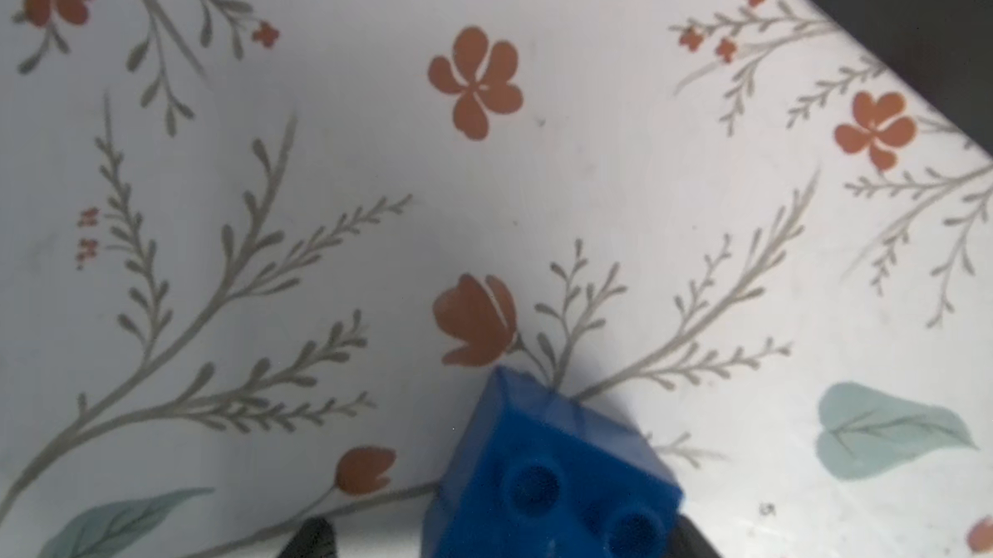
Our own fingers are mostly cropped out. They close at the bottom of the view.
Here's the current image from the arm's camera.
[request] Lateral offset, tool tip to the blue block located at column 551, row 516?
[reply] right by 0.9cm
